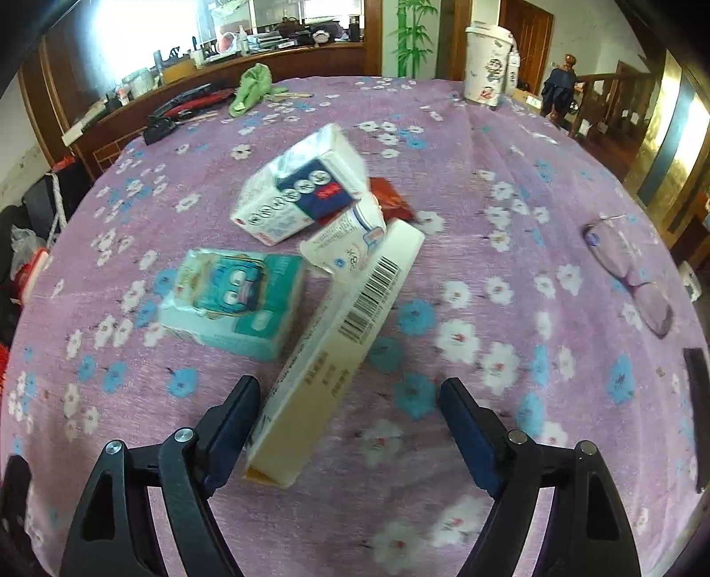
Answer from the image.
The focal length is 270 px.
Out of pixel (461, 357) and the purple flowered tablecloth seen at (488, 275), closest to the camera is pixel (461, 357).
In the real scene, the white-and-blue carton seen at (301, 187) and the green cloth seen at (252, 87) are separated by 0.425 meters, point to point.
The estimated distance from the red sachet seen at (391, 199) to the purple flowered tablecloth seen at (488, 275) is 0.078 meters.
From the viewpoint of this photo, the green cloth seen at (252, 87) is 0.348 meters away.
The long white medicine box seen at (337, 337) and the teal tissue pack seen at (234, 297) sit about 0.061 meters from each other.
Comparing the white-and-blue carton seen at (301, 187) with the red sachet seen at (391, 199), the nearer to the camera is the white-and-blue carton.
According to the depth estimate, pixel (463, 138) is 0.264 meters from the camera.
